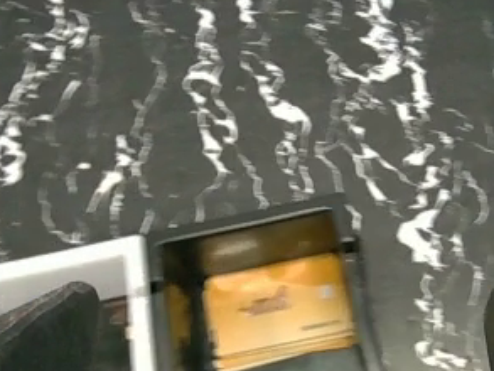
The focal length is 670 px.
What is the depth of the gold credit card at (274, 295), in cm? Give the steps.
Physical size ≈ 5.8 cm
Edge pixels: (269, 265), (286, 351)
Apparent size = sqrt((286 - 269)^2 + (351 - 265)^2) = 88 px
Distance from the camera = focal length * physical size / apparent size = 670 * 5.8 / 88 = 44.2 cm
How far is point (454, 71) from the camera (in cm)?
50.2
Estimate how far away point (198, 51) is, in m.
0.527
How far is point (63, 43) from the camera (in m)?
0.542
